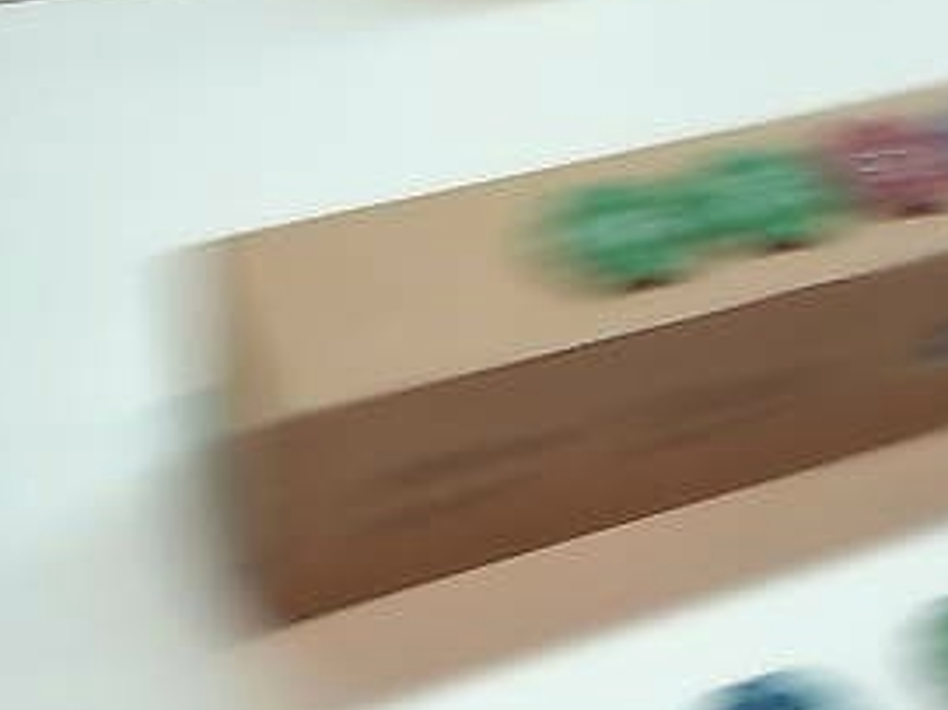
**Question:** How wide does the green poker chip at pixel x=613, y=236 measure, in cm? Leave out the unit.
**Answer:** 3.3

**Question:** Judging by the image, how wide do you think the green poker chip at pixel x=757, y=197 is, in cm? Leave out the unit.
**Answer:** 3.8

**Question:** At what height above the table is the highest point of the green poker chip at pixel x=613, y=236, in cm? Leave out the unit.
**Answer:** 7.0

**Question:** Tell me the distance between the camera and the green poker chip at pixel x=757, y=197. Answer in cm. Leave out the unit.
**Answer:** 39.0

